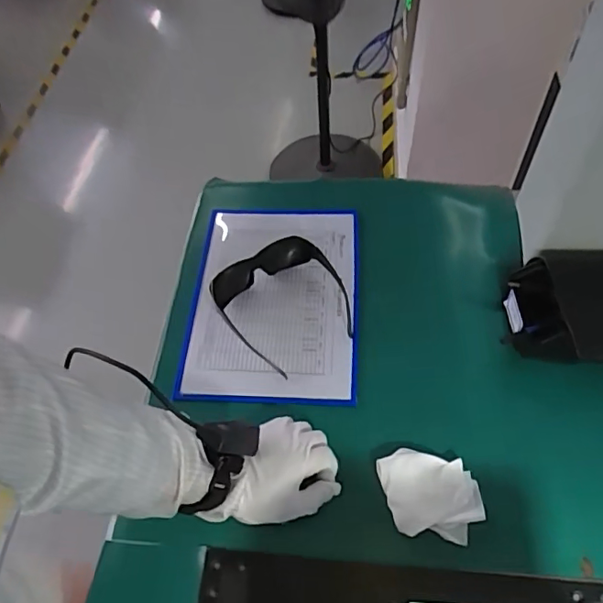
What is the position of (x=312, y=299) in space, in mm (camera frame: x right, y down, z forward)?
(15, -3, 707)

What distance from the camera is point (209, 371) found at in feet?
2.11

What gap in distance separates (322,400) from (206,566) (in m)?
0.21

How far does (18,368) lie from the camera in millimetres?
324

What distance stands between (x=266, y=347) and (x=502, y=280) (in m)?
0.31

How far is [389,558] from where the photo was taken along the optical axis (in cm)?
52.2

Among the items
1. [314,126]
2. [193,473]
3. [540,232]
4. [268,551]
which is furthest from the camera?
[314,126]

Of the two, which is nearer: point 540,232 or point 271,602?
point 271,602

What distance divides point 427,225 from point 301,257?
20.0 centimetres

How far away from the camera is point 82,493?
0.39 meters

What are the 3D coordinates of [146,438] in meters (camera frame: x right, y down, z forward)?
(-0.121, 0.106, 0.409)

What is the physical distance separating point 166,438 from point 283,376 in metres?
0.22

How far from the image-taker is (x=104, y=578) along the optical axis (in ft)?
1.73

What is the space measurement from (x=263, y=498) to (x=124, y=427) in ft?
0.66

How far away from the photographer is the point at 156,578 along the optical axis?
52.7 cm

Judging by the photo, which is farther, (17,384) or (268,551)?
(268,551)

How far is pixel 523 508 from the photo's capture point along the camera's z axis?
0.54 m

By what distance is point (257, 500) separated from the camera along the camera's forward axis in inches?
21.02

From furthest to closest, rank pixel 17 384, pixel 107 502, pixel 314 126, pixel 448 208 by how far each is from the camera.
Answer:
pixel 314 126
pixel 448 208
pixel 107 502
pixel 17 384

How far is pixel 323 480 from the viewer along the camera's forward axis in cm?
55.5

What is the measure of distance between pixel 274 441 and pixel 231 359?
13.3 centimetres

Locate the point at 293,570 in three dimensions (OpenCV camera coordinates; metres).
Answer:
(-0.008, 0.270, 0.529)
